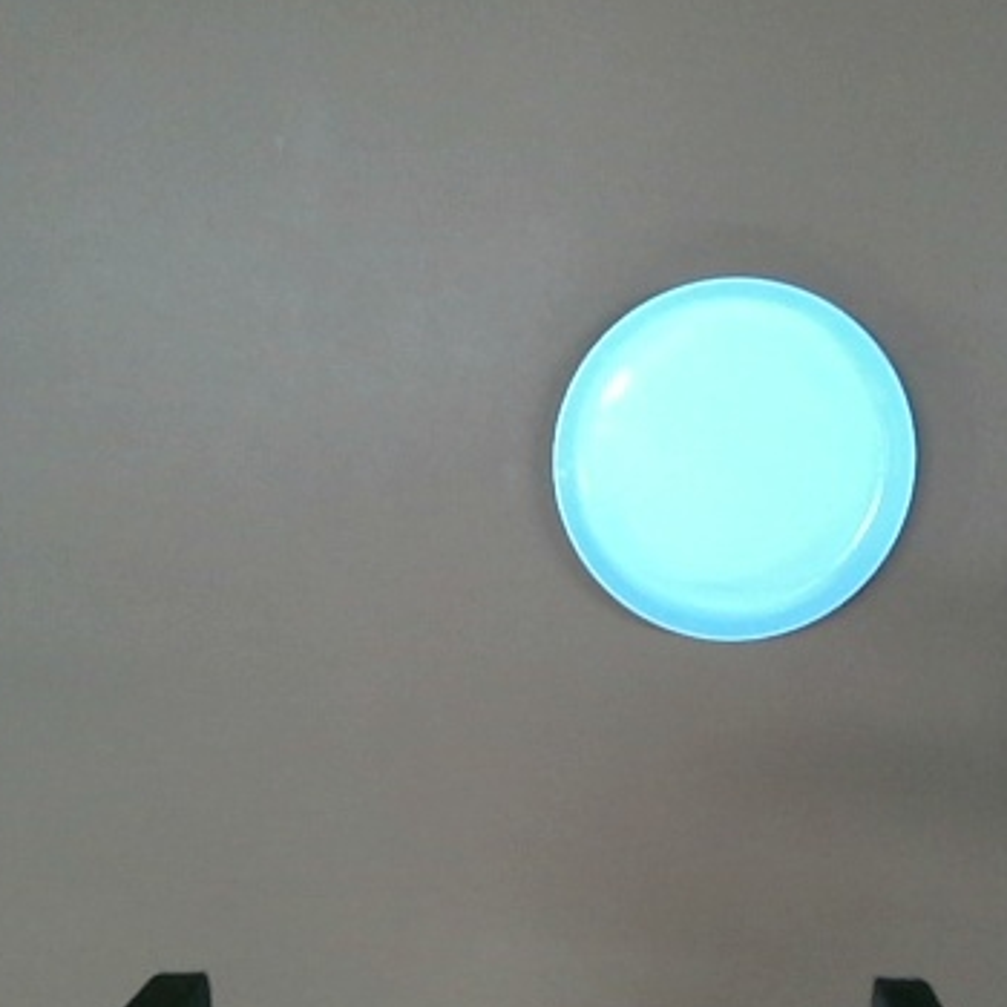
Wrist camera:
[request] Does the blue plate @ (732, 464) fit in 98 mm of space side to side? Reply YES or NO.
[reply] NO
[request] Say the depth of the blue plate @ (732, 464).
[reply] ~586 mm
